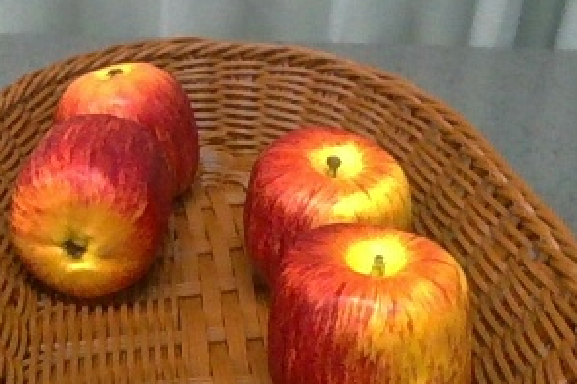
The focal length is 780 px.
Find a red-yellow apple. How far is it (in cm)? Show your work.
Pixel: (370, 337)
Opposite edges: (266, 337), (470, 337)
Size in the image = 470 - 266 = 204 px
Actual size ~ 6.3 cm
Distance = focal length * actual size / size in the image = 780 * 6.3 / 204 = 24.1 cm
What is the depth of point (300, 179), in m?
0.311
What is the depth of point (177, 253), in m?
0.364
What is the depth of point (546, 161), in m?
0.474
